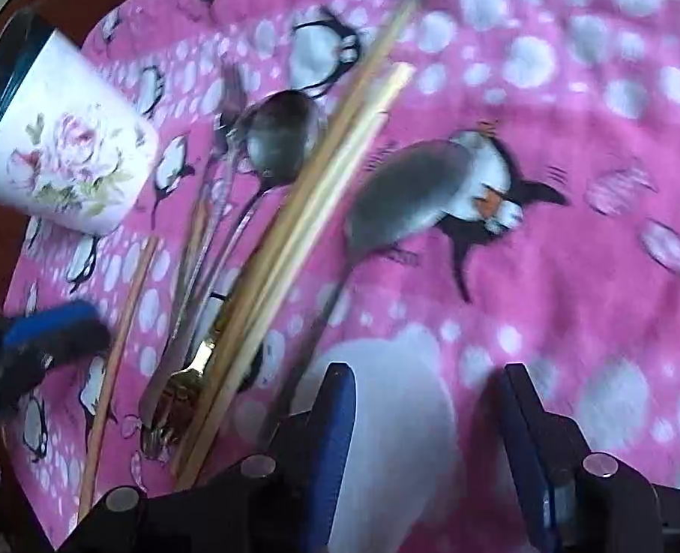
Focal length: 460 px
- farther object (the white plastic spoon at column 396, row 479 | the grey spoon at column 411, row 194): grey spoon
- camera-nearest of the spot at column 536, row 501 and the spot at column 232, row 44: spot at column 536, row 501
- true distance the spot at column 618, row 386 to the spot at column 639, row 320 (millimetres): 18
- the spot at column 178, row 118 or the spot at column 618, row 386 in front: spot at column 618, row 386
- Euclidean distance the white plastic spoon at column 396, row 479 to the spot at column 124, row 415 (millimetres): 157
